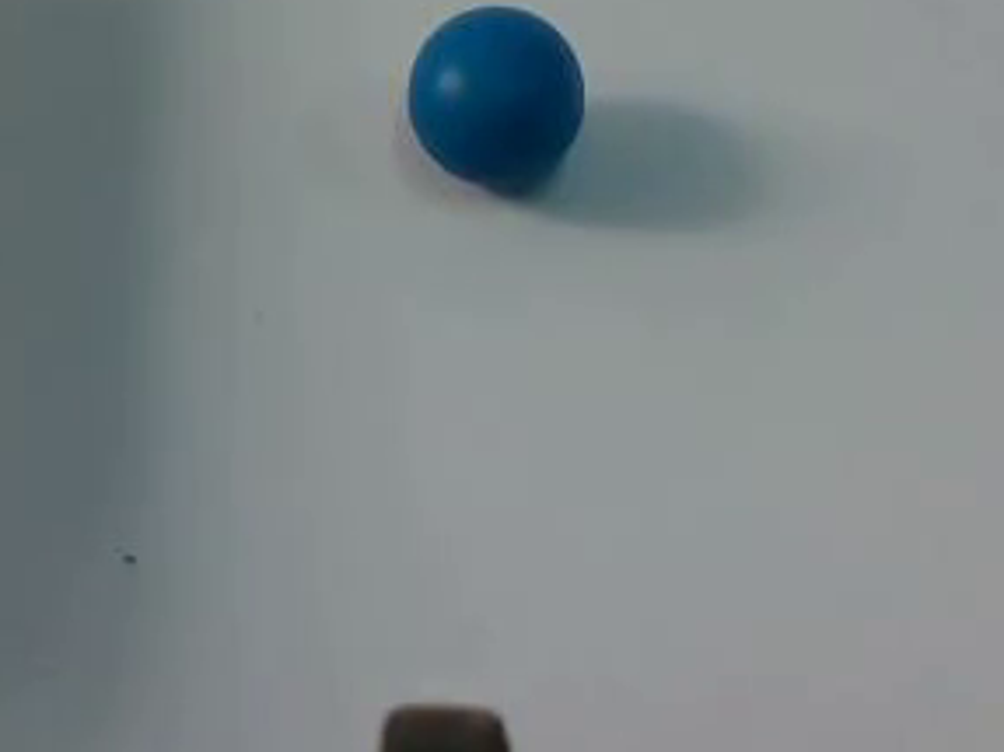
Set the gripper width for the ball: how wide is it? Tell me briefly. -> Roughly 4.3 centimetres.
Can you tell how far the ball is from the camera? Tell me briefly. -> Close to 49.6 centimetres.
